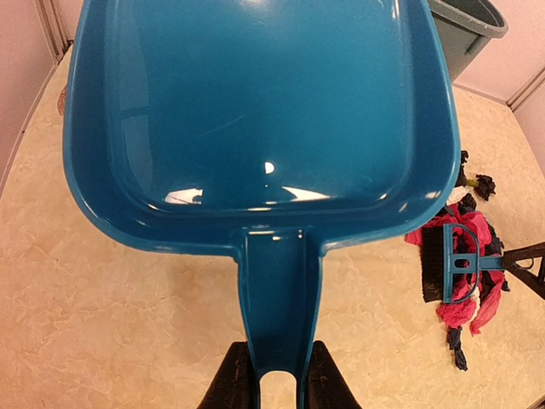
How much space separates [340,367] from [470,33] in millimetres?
351

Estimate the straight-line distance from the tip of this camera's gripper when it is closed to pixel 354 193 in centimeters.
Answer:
6.0

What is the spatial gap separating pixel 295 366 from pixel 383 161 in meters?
0.07

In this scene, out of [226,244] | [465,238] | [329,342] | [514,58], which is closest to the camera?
[226,244]

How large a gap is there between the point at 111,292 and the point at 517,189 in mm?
741

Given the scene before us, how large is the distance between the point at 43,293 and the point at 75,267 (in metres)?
0.06

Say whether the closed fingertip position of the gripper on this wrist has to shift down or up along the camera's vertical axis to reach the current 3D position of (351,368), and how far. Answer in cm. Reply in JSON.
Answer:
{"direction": "down", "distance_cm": 13.4}

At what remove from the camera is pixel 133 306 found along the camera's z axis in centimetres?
28.7

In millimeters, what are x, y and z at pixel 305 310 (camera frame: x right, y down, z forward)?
(9, 28, 77)

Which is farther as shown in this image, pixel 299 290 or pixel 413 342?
pixel 413 342

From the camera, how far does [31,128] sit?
1.153 feet

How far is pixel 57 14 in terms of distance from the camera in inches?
15.30

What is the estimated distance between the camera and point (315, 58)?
0.308ft

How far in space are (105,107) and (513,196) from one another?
2.227ft

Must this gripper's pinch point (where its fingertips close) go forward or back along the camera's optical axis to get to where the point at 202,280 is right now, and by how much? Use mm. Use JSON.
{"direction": "forward", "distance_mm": 221}

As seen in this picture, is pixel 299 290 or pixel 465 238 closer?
pixel 299 290

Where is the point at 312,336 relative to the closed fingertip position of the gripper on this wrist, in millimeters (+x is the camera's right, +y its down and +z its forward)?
(9, -15, -18)

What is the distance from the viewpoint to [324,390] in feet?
0.21

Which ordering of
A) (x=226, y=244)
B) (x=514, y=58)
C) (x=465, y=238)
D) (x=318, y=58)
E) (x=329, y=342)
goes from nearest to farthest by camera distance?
(x=226, y=244), (x=318, y=58), (x=329, y=342), (x=465, y=238), (x=514, y=58)

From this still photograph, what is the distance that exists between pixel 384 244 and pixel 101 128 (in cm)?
36.3

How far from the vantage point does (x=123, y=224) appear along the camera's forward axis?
0.253ft

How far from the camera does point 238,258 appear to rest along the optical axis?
0.07 m

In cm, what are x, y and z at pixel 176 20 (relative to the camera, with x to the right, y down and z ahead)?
(-3.4, -6.5, 8.9)

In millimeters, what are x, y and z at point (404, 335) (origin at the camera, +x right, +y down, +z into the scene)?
(163, 162, 326)

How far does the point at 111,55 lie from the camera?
86mm

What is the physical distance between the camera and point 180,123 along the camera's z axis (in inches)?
3.59
